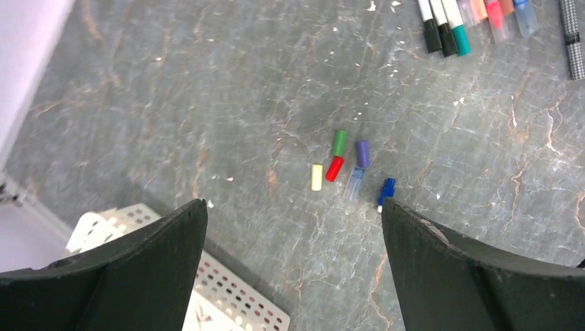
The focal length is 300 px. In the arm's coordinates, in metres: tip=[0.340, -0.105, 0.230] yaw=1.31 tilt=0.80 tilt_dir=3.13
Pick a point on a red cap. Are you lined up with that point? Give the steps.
Red cap: pixel (338, 161)
Going straight down, the gripper lands at: (337, 161)
Error right in the image: about 0.001 m
Error up in the image: about 0.000 m
Image right, in the arm's axes = (cos(yaw), sin(yaw)) = (cos(1.31), sin(1.31)) = (0.258, 0.966)
Image up, in the arm's axes = (-sin(yaw), cos(yaw)) = (-0.966, 0.258)
Move = error right * image right + error up * image up = 0.001 * (0.258, 0.966) + 0.000 * (-0.966, 0.258) = (0.000, 0.001) m
New position = tip + move = (0.340, -0.105) + (0.000, 0.001) = (0.340, -0.104) m
Length of the move = sqrt(0.000^2 + 0.001^2) = 0.001 m
Lined up (within 0.02 m)? 0.001 < 0.02, so yes
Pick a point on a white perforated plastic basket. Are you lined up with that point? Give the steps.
White perforated plastic basket: pixel (228, 307)
Going straight down, the gripper lands at: (337, 161)
Error right in the image: about -0.119 m
Error up in the image: about -0.168 m
Image right, in the arm's axes = (cos(yaw), sin(yaw)) = (cos(1.31), sin(1.31)) = (0.258, 0.966)
Image up, in the arm's axes = (-sin(yaw), cos(yaw)) = (-0.966, 0.258)
Move = error right * image right + error up * image up = -0.119 * (0.258, 0.966) + (-0.168) * (-0.966, 0.258) = (0.132, -0.158) m
New position = tip + move = (0.340, -0.105) + (0.132, -0.158) = (0.472, -0.263) m
Length of the move = sqrt(0.132^2 + (-0.158)^2) = 0.206 m
Lined up (within 0.02 m)? 0.206 >= 0.02, so no
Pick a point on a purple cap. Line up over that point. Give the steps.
Purple cap: pixel (362, 146)
Going straight down, the gripper lands at: (337, 161)
Error right in the image: about 0.029 m
Error up in the image: about 0.018 m
Image right, in the arm's axes = (cos(yaw), sin(yaw)) = (cos(1.31), sin(1.31)) = (0.258, 0.966)
Image up, in the arm's axes = (-sin(yaw), cos(yaw)) = (-0.966, 0.258)
Move = error right * image right + error up * image up = 0.029 * (0.258, 0.966) + 0.018 * (-0.966, 0.258) = (-0.010, 0.033) m
New position = tip + move = (0.340, -0.105) + (-0.010, 0.033) = (0.330, -0.072) m
Length of the move = sqrt((-0.010)^2 + 0.033^2) = 0.034 m
Lined up before moving (within 0.02 m)? 0.034 >= 0.02, so no
